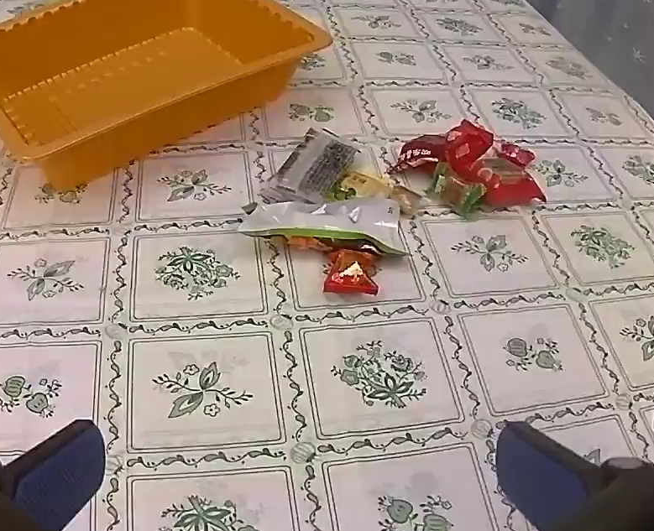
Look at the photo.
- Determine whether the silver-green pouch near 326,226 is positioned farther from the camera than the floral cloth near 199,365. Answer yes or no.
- Yes
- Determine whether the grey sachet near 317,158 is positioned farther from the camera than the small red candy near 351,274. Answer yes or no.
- Yes
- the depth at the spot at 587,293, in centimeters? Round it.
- I'd say 41 cm.
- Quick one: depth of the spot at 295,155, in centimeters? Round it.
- Its depth is about 46 cm.
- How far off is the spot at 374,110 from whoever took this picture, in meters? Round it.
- The camera is 0.54 m from the spot at 374,110.
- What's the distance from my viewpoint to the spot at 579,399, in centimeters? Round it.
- 35 cm, roughly.
